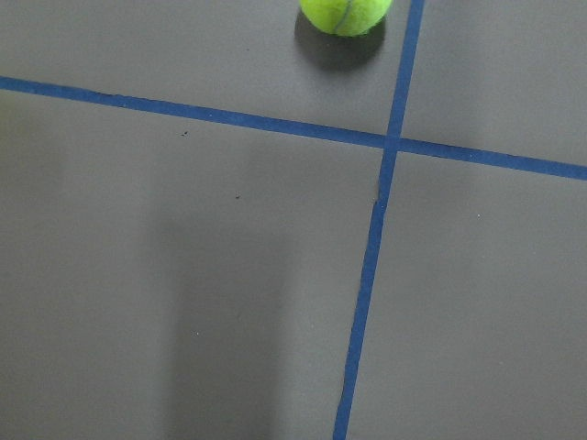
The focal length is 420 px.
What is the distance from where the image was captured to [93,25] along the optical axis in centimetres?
33.6

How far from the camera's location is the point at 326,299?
1.074 ft

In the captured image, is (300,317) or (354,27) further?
(300,317)

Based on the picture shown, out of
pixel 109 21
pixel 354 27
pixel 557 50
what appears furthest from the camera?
pixel 109 21

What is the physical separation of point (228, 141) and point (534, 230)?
24.0 cm

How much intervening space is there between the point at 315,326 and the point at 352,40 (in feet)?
0.724

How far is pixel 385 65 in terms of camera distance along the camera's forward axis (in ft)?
1.049

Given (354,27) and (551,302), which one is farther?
(551,302)

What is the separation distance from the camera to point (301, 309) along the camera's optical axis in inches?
12.96

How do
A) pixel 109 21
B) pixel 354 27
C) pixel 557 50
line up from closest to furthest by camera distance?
1. pixel 354 27
2. pixel 557 50
3. pixel 109 21

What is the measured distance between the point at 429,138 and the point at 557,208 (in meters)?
0.107

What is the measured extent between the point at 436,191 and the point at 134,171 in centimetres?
23.5

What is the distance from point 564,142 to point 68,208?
385 millimetres

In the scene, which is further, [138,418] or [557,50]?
[138,418]

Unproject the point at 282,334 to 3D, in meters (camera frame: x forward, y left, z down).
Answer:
(0.331, 0.009, 0.090)

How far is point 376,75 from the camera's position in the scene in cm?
32.1

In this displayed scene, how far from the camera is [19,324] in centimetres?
34.6

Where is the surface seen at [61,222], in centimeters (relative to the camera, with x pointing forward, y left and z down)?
(34.1, 18.7, 0.3)

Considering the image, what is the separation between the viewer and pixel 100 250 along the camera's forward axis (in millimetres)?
340

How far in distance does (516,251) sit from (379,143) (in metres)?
0.130

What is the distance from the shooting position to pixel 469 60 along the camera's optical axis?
0.315m

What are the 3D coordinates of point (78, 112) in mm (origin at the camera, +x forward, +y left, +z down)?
(338, 173, -85)

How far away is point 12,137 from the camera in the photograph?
13.50 inches
